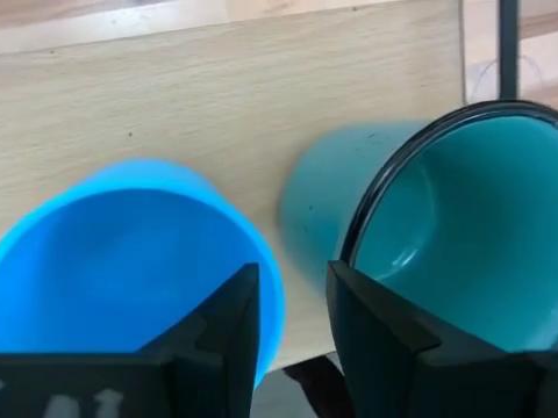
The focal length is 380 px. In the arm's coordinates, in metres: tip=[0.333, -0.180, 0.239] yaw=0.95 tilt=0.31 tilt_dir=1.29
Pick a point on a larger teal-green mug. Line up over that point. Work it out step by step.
Larger teal-green mug: pixel (458, 203)
Going straight down, the gripper lands at: (224, 206)
Error right in the picture ~ 0.118 m
Error up in the picture ~ 0.001 m
Picture right, in the arm's axes = (cos(yaw), sin(yaw)) = (cos(0.95), sin(0.95)) = (0.582, 0.813)
Picture up, in the arm's axes = (-sin(yaw), cos(yaw)) = (-0.813, 0.582)
Move = error right * picture right + error up * picture up = 0.118 * (0.582, 0.813) + 0.001 * (-0.813, 0.582) = (0.068, 0.097) m
Target = tip + move = (0.333, -0.180) + (0.068, 0.097) = (0.401, -0.083) m
Distance to move = sqrt(0.068**2 + 0.097**2) = 0.118 m
Lined up before moving (within 0.02 m)? 0.118 >= 0.02, so no
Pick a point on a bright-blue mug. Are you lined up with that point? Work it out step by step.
Bright-blue mug: pixel (112, 260)
Going straight down, the gripper lands at: (224, 206)
Error right in the picture ~ -0.054 m
Error up in the picture ~ -0.010 m
Picture right, in the arm's axes = (cos(yaw), sin(yaw)) = (cos(0.95), sin(0.95)) = (0.582, 0.813)
Picture up, in the arm's axes = (-sin(yaw), cos(yaw)) = (-0.813, 0.582)
Move = error right * picture right + error up * picture up = -0.054 * (0.582, 0.813) + (-0.010) * (-0.813, 0.582) = (-0.023, -0.050) m
Target = tip + move = (0.333, -0.180) + (-0.023, -0.050) = (0.310, -0.230) m
Distance to move = sqrt((-0.023)**2 + (-0.050)**2) = 0.055 m
Lined up (within 0.02 m)? 0.055 >= 0.02, so no
